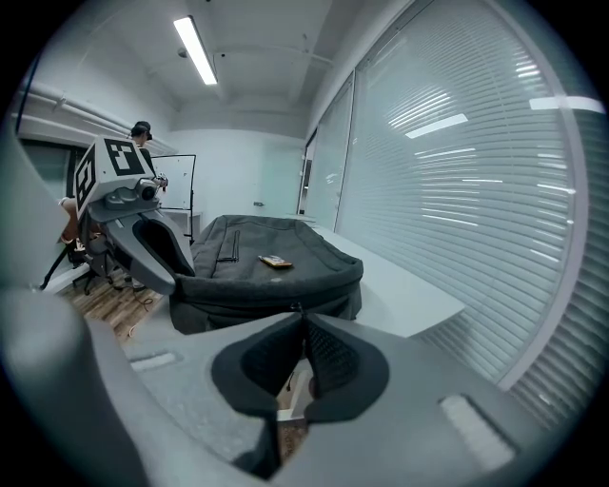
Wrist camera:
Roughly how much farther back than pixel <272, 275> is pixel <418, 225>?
It's 0.194 m deeper.
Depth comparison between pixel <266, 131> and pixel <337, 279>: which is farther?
Looks like pixel <266, 131>.
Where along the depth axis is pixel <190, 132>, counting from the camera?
Close to 2.229 m.
